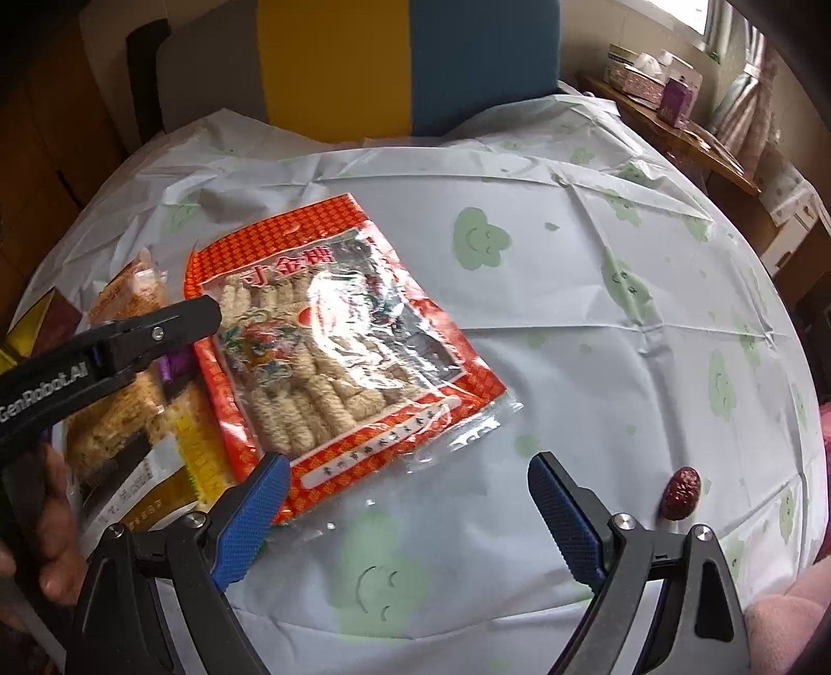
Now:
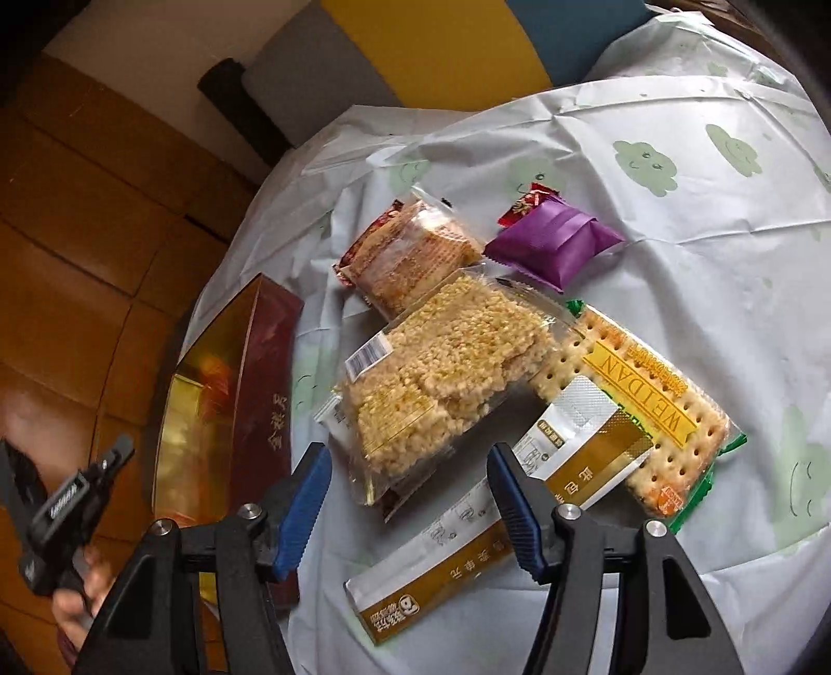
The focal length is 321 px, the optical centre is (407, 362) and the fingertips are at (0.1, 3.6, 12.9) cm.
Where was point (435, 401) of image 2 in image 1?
[91, 437]
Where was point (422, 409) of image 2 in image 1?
[85, 441]
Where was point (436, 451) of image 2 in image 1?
[98, 467]
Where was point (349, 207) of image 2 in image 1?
[131, 237]
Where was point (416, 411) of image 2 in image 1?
[83, 442]
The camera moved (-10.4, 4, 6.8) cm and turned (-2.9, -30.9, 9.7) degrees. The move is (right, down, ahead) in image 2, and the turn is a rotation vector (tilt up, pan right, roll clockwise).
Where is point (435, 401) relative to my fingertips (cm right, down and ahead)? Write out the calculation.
Match in image 1: (91, 437)
Lens distortion: too large to triangulate
Estimated depth: about 12.7 cm
Right of the camera = (x - centre x) * depth / focal length = (435 - 407) * 12.7 / 321 = 1.1 cm
Down from the camera = (y - centre y) * depth / focal length = (401 - 362) * 12.7 / 321 = 1.5 cm
Offset = (right, down, depth) - fingertips = (1.1, 1.5, 12.7) - (0.1, 3.6, 12.9) = (1.0, -2.1, -0.2) cm
Between the fingers? no
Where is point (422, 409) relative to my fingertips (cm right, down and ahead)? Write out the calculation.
Match in image 1: (85, 441)
Lens distortion: too large to triangulate
Estimated depth: about 12.6 cm
Right of the camera = (x - centre x) * depth / focal length = (422 - 407) * 12.6 / 321 = 0.6 cm
Down from the camera = (y - centre y) * depth / focal length = (409 - 362) * 12.6 / 321 = 1.8 cm
Offset = (right, down, depth) - fingertips = (0.6, 1.8, 12.6) - (0.1, 3.6, 12.9) = (0.5, -1.8, -0.3) cm
Between the fingers? no
